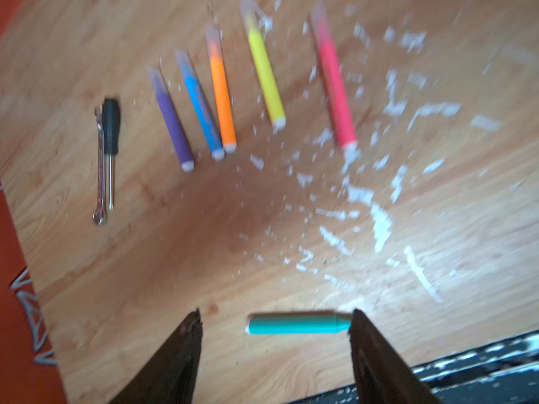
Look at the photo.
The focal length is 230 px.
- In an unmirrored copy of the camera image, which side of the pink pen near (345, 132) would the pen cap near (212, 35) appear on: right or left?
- left
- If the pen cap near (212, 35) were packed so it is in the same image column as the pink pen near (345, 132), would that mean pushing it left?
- no
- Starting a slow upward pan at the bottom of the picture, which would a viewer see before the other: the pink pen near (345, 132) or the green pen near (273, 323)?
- the green pen
